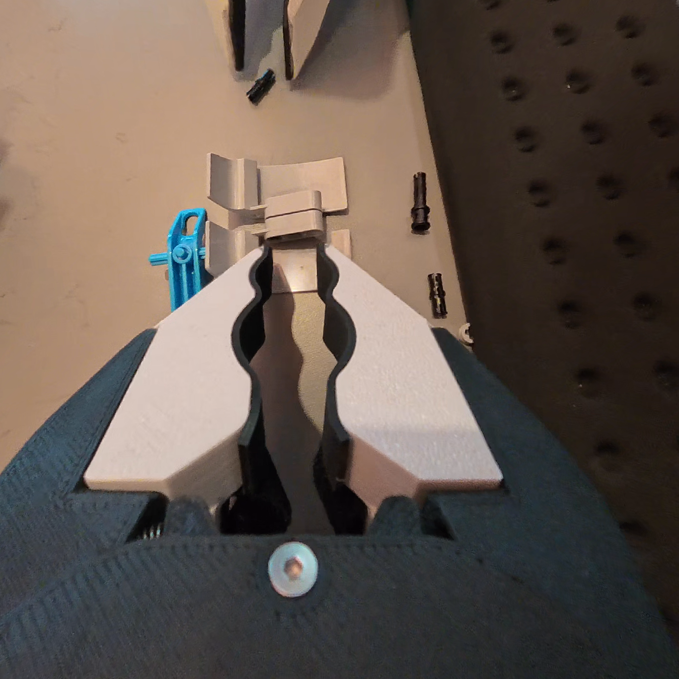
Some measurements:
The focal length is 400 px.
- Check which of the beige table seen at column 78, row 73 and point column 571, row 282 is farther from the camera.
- The beige table seen at column 78, row 73.
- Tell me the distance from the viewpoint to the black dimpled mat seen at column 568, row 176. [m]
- 0.145 m.
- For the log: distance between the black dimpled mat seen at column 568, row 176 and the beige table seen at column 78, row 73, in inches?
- 8.5 in.
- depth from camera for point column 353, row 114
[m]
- 0.166 m.
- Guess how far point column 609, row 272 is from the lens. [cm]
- 14.1 cm.
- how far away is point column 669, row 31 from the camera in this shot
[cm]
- 15.3 cm.
